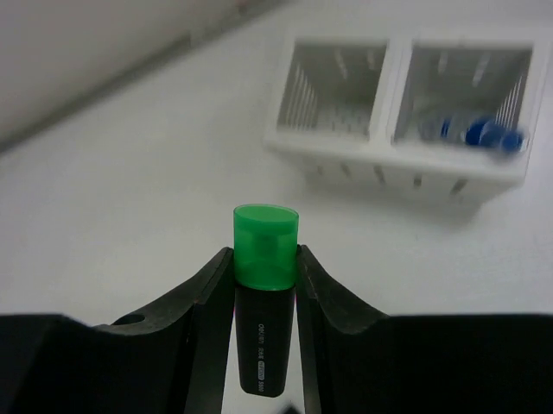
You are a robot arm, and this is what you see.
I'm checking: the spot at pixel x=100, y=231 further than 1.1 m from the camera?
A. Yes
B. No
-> B
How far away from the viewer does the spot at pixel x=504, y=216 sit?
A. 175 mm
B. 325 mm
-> B
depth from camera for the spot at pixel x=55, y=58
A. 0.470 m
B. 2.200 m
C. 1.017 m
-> A
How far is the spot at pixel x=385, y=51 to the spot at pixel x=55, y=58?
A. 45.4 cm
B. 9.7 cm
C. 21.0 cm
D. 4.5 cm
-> A
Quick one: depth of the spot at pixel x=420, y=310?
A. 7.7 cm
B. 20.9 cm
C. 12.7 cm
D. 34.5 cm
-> D
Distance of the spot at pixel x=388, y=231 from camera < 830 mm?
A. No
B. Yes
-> B
